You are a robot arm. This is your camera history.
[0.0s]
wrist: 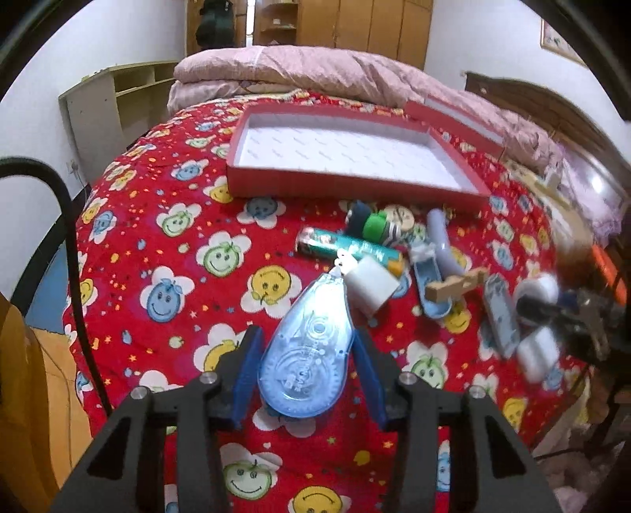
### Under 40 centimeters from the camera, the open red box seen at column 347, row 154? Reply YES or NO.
YES

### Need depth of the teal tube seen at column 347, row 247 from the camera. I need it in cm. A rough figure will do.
17 centimeters

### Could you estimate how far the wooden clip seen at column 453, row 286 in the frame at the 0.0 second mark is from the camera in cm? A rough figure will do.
14 centimeters

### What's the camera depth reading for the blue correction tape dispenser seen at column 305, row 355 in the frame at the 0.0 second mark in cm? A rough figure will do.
11 centimeters

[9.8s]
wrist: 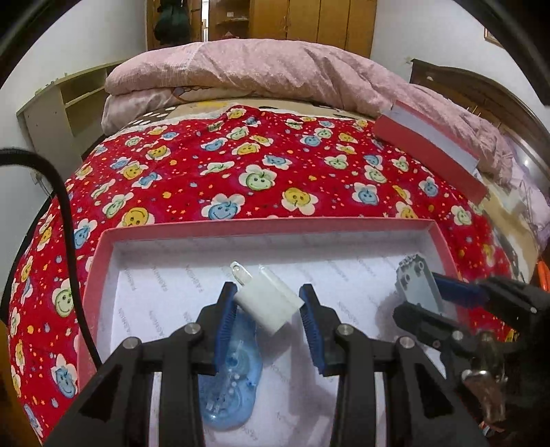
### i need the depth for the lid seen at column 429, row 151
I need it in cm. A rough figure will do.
28 centimeters

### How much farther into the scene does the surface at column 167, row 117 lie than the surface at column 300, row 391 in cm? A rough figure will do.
31 centimeters

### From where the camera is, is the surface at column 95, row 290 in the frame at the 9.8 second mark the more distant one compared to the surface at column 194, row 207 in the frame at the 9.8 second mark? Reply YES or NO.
NO

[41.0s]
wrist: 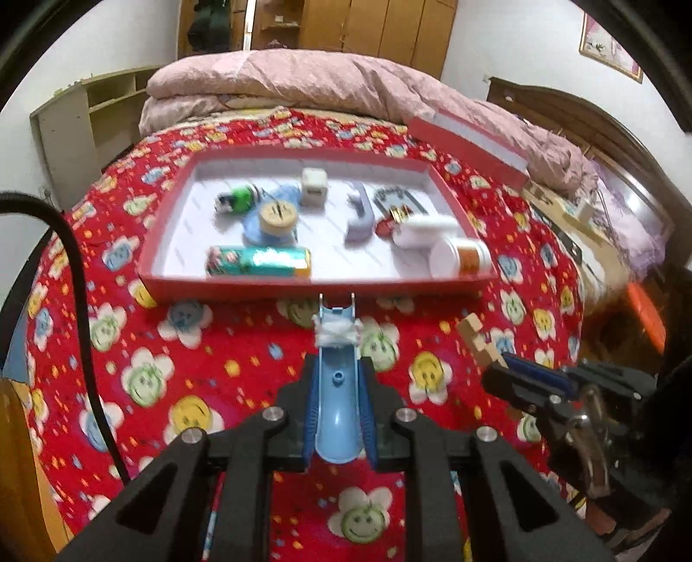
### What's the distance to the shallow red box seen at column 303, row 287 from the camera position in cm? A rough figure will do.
17 centimeters

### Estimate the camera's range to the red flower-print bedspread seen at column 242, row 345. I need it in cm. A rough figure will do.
16 centimeters

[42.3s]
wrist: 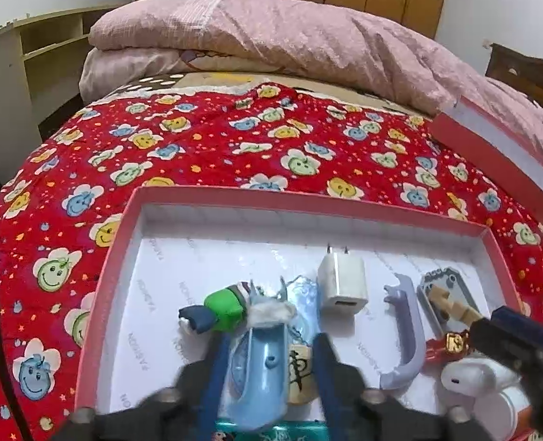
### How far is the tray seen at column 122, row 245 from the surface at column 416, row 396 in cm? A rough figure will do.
20 centimeters

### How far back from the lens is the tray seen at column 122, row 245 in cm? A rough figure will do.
15 centimeters

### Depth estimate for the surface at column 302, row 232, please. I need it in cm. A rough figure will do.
20 centimeters

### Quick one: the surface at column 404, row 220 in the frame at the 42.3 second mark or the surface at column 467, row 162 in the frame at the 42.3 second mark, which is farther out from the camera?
The surface at column 467, row 162 in the frame at the 42.3 second mark

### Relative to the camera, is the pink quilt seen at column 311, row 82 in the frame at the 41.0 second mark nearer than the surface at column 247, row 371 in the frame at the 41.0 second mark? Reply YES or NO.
NO

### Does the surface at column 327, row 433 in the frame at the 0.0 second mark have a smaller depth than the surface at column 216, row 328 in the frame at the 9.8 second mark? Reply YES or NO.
NO

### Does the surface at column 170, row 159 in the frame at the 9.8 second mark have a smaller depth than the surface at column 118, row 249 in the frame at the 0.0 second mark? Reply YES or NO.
NO

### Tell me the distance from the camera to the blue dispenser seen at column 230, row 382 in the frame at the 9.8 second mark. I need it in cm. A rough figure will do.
10 centimeters

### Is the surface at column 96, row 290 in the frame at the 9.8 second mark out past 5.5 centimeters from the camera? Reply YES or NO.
YES

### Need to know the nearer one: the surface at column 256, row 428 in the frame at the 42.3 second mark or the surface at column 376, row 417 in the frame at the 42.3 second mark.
The surface at column 376, row 417 in the frame at the 42.3 second mark

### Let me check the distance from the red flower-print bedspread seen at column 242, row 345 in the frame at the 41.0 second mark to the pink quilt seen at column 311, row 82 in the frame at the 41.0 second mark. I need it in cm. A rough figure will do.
78 centimeters

